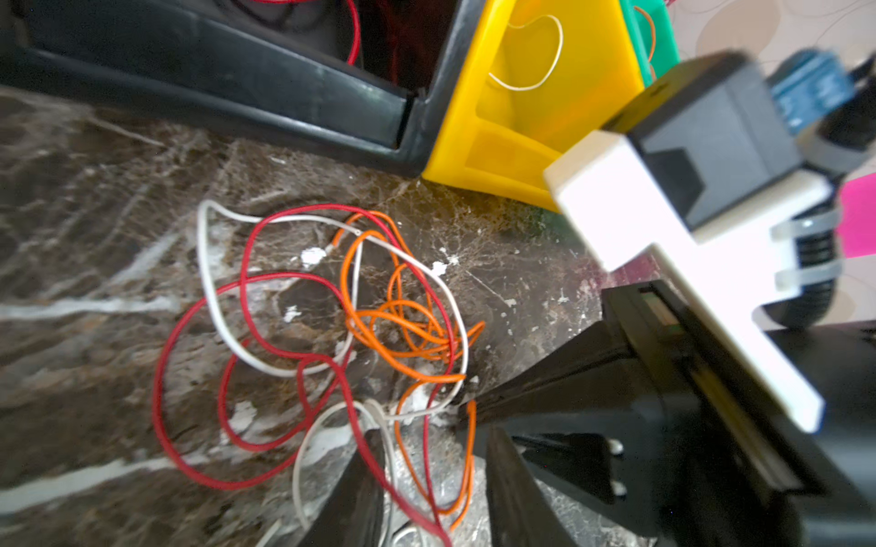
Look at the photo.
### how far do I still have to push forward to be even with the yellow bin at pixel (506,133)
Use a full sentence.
The along-axis distance from the fingertips to the yellow bin at pixel (506,133) works out to 9.0 centimeters.

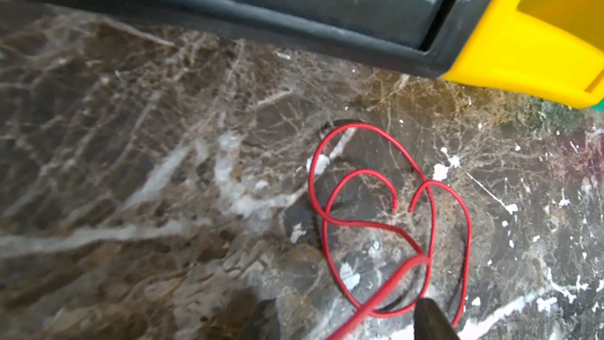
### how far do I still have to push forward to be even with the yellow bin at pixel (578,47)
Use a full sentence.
The along-axis distance from the fingertips to the yellow bin at pixel (578,47) works out to 8.6 centimeters.

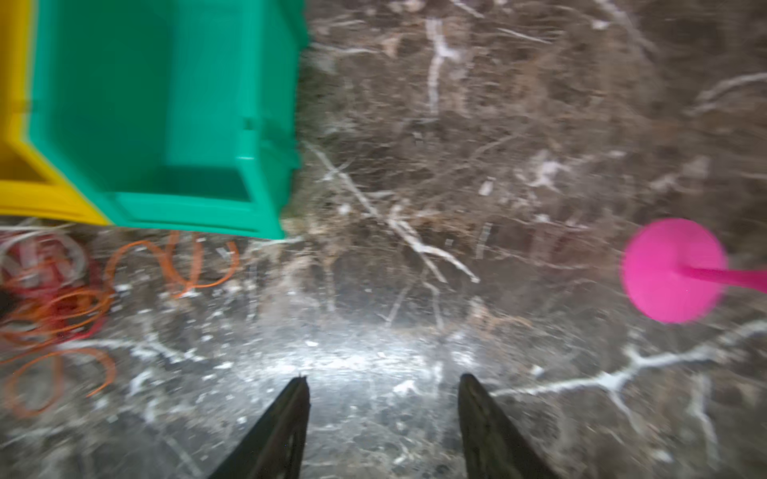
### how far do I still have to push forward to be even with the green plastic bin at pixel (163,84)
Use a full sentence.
The along-axis distance from the fingertips to the green plastic bin at pixel (163,84) works out to 16.9 centimeters.

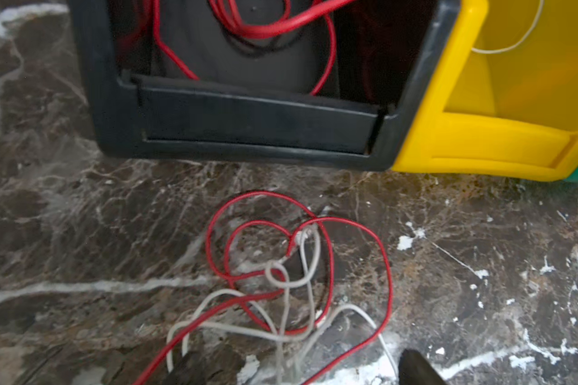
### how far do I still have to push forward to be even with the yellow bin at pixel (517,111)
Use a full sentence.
The along-axis distance from the fingertips to the yellow bin at pixel (517,111) works out to 13.8 centimeters.

